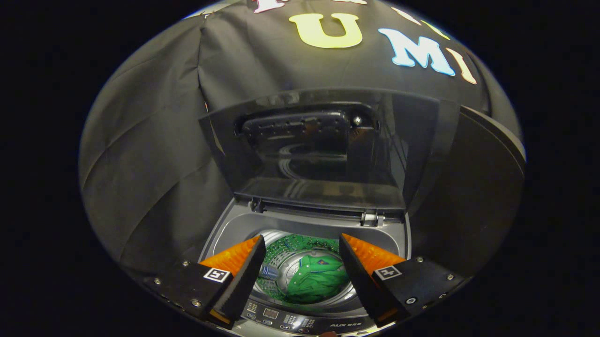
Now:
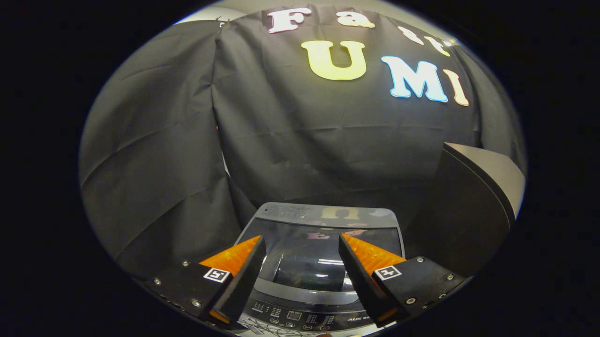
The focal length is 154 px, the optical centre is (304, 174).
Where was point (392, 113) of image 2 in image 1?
[396, 79]
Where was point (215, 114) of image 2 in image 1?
[203, 92]
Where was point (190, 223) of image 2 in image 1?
[185, 206]
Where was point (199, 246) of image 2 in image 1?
[197, 230]
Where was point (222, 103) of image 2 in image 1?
[208, 81]
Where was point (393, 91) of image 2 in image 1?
[394, 60]
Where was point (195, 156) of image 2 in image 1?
[185, 136]
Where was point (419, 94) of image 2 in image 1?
[424, 65]
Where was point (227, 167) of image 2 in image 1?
[219, 142]
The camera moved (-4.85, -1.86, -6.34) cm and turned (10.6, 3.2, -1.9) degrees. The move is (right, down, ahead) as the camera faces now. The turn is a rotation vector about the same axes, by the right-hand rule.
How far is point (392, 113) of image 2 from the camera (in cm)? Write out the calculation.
Same point in image 1: (396, 79)
Lens distortion: too large to triangulate
Depth by eye ≈ 61.4 cm
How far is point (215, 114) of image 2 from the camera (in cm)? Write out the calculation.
Same point in image 1: (203, 92)
Lens distortion: too large to triangulate
Depth by eye ≈ 59.0 cm
